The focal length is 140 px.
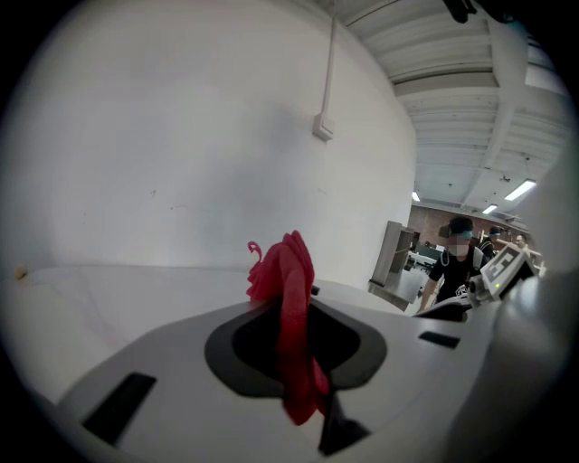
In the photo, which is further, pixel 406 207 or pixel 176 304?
pixel 406 207

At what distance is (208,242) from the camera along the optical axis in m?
0.374

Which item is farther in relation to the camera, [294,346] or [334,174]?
[334,174]

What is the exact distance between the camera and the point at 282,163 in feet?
1.435

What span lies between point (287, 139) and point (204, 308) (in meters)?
0.543

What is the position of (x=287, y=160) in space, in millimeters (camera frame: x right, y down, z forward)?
(-8, -249, 443)

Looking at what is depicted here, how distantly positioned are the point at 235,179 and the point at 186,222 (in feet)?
0.615

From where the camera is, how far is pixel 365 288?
3.809ft

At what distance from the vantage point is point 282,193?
466 mm

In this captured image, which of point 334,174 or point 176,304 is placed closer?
point 176,304

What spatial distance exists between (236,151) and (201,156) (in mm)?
101

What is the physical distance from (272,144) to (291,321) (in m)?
0.476

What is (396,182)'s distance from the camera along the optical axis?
1033 millimetres

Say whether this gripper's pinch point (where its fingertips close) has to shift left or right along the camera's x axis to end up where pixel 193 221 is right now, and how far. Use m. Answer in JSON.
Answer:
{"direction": "left", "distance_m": 0.279}

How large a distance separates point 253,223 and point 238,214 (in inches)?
2.32

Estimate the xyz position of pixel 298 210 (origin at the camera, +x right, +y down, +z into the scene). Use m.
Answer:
(0.037, -0.084, 0.521)

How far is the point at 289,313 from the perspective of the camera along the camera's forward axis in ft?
0.273

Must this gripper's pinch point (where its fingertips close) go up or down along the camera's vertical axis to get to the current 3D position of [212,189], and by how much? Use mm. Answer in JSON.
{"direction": "up", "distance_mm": 173}

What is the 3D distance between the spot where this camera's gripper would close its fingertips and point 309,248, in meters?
0.497

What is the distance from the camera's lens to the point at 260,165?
0.400 m

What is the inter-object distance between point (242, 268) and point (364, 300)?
413 mm

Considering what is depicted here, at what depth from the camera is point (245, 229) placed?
0.428 meters

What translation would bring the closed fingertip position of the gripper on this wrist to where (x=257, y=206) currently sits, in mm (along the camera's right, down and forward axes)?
(-112, -135, 321)

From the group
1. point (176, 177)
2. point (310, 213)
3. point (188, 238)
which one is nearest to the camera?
point (176, 177)

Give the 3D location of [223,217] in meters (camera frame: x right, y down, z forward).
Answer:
(-0.195, -0.043, 0.382)

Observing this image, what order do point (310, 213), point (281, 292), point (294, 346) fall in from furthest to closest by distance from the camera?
point (310, 213), point (281, 292), point (294, 346)

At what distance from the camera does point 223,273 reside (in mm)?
381
